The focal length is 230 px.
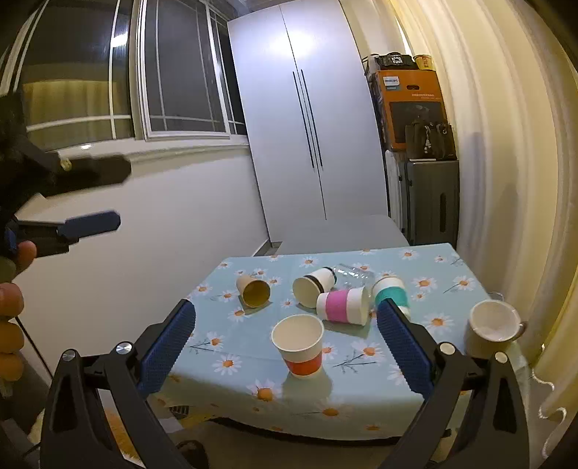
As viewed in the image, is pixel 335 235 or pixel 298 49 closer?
pixel 335 235

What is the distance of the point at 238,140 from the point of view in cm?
158.5

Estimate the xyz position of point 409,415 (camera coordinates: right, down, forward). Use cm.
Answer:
(18.0, 26.2, 21.4)

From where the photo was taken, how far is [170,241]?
0.91 m

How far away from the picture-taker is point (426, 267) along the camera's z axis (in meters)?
0.51

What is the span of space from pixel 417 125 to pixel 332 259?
3.129 feet

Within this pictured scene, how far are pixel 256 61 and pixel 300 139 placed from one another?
2.552ft

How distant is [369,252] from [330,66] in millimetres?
1458

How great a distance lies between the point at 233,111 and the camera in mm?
1559

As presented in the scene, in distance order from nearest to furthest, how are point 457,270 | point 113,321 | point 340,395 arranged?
point 340,395
point 457,270
point 113,321

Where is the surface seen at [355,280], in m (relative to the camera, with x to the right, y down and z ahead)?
(0.141, 0.097, 0.455)

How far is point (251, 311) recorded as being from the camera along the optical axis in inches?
19.69

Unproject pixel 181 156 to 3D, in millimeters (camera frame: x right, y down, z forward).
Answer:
(-536, -399, 1000)

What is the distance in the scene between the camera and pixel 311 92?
4.693 feet

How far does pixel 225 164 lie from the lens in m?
1.40

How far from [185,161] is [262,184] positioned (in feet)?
2.75

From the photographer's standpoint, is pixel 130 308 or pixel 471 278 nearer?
pixel 471 278

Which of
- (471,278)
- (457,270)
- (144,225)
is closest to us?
(471,278)

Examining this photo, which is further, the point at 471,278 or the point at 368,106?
the point at 368,106

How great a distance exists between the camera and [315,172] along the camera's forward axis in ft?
5.45

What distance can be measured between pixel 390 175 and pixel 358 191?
28.5cm

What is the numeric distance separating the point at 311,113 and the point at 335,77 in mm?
353

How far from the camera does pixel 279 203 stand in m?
1.82
